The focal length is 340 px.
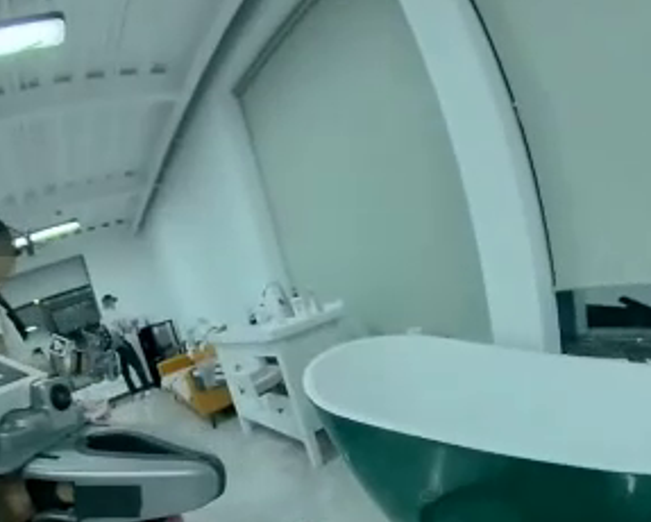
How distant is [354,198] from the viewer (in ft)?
6.16

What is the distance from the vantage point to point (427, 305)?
1612mm

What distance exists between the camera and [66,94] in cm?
203.9

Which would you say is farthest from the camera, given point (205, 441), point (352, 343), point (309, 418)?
point (205, 441)

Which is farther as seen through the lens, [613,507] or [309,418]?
[309,418]

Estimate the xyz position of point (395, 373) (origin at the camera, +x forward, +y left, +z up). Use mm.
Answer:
(1283, -281, -431)

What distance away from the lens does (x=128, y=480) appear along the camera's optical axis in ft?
0.41

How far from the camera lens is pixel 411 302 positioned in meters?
1.68

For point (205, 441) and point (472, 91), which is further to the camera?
point (205, 441)

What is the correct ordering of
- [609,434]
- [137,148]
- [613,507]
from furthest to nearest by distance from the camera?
[137,148]
[609,434]
[613,507]

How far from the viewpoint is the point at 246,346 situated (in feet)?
6.05

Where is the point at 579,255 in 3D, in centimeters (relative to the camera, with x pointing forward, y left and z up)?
(110.1, -90.0, 6.6)

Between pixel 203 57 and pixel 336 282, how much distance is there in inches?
70.37

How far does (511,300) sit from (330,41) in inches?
62.13

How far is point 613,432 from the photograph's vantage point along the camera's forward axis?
0.66 meters

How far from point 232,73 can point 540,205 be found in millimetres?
2188

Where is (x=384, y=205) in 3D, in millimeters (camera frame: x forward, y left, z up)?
(1730, -287, 277)

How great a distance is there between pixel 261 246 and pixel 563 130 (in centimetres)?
188.1

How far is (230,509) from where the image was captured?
1.33 m

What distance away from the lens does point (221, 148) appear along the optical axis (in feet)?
8.62

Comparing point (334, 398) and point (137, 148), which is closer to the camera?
point (334, 398)

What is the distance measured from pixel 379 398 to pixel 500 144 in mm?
1003

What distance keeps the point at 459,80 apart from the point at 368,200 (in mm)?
739
